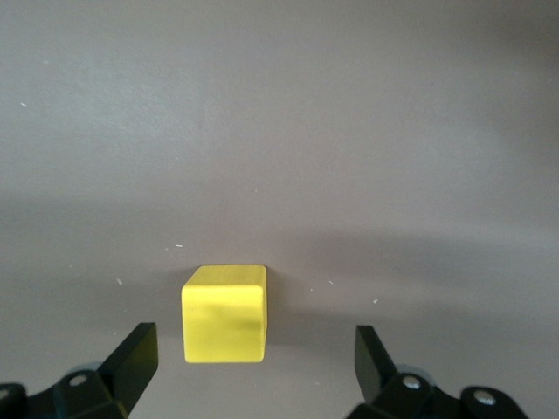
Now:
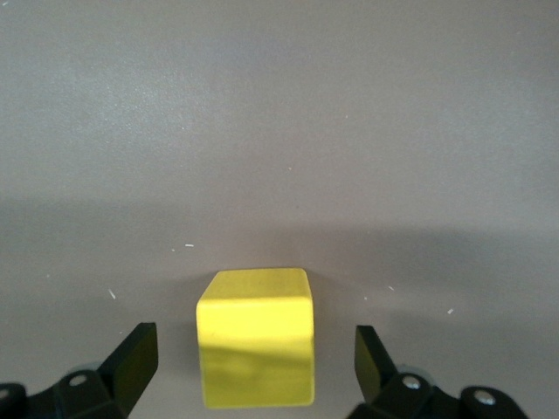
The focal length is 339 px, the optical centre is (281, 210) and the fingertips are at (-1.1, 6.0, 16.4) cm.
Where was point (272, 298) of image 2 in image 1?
[236, 285]
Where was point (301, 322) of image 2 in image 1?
[255, 303]
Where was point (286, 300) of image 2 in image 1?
[245, 287]
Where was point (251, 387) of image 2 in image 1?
[220, 348]
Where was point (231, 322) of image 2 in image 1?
[205, 302]
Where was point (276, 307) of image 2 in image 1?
[237, 292]
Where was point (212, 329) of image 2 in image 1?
[192, 306]
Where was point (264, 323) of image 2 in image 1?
[229, 303]
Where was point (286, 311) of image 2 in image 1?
[246, 295]
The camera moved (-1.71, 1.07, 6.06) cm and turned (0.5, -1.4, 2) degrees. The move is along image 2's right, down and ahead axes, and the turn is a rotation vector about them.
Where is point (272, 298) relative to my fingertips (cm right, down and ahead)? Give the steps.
Match in image 1: (236, 285)
Lens distortion: small
With the camera's turn undone = (236, 285) rotated by (-0.5, 1.4, -2) degrees = (247, 289)
Parallax in x = 247 - 272 = -25 px
Pixels from centre = 247 - 281 = -34 px
Depth = (focal length * move right - pixels from centre * move ahead) / parallax = (339 * (-1.71) - (-34) * 6.06) / (-25) = (-579.69 - (-206.04)) / (-25) = -373.65 / (-25) = 14.9 cm
Right of the camera = (x - centre x) * depth / focal length = (272 - 281) * 14.9 / 339 = -0.4 cm
Down from the camera = (y - centre y) * depth / focal length = (298 - 210) * 14.9 / 339 = 3.9 cm
Offset = (right, down, depth) - fingertips = (-0.4, 3.9, 14.9) - (-1.1, 6.0, 16.4) = (0.7, -2.1, -1.5) cm
Would the fingertips close on that exact spot? no
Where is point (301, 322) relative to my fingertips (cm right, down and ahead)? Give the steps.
Match in image 1: (255, 303)
Lens distortion: small
With the camera's turn undone = (255, 303) rotated by (-0.5, 1.4, -2) degrees = (267, 307)
Parallax in x = 267 - 301 = -34 px
Pixels from centre = 267 - 281 = -14 px
Depth = (focal length * move right - pixels from centre * move ahead) / parallax = (339 * (-1.71) - (-14) * 6.06) / (-34) = (-579.69 - (-84.84)) / (-34) = -494.85 / (-34) = 14.6 cm
Right of the camera = (x - centre x) * depth / focal length = (301 - 281) * 14.6 / 339 = 0.9 cm
Down from the camera = (y - centre y) * depth / focal length = (322 - 210) * 14.6 / 339 = 4.8 cm
Offset = (right, down, depth) - fingertips = (0.9, 4.8, 14.6) - (-1.1, 6.0, 16.4) = (2.0, -1.2, -1.8) cm
Would the fingertips close on that exact spot? maybe
